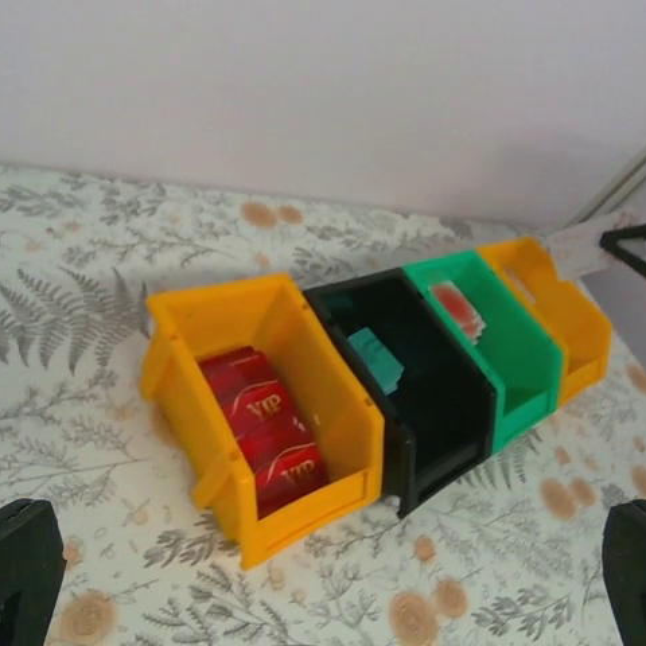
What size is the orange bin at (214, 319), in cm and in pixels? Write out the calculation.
True size ≈ 18.5 cm
Edges: (194, 288), (323, 524)
Apparent size = √((323 − 194)² + (524 − 288)²) = 269 px
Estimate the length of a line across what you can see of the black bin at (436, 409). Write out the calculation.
True size ≈ 18.2 cm
Edges: (372, 275), (453, 479)
Apparent size = √((453 − 372)² + (479 − 275)²) = 219 px
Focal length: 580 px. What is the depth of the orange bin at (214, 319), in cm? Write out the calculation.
Distance = focal length × true size ÷ apparent size = 580 × 18.5 ÷ 269 = 39.9 cm
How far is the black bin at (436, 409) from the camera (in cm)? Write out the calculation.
Distance = focal length × true size ÷ apparent size = 580 × 18.2 ÷ 219 = 48.2 cm
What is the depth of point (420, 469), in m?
0.491
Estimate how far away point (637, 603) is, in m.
0.085
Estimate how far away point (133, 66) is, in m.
0.476
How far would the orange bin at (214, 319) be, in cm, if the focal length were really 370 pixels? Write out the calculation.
Distance = focal length × true size ÷ apparent size = 370 × 18.5 ÷ 269 = 25.4 cm
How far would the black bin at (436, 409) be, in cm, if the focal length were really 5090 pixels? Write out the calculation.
Distance = focal length × true size ÷ apparent size = 5090 × 18.2 ÷ 219 = 423.0 cm
